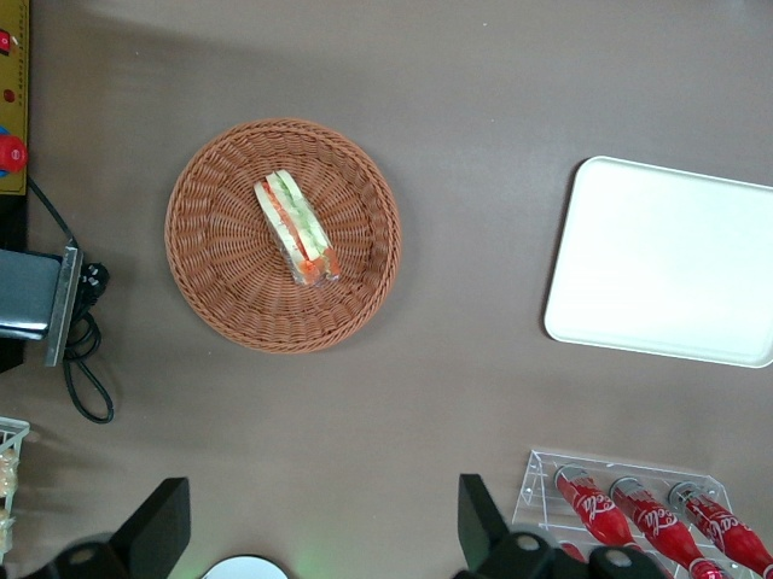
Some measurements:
- Can the camera see the basket right now?
= yes
- Find a sandwich and give the pixel.
= (296, 226)
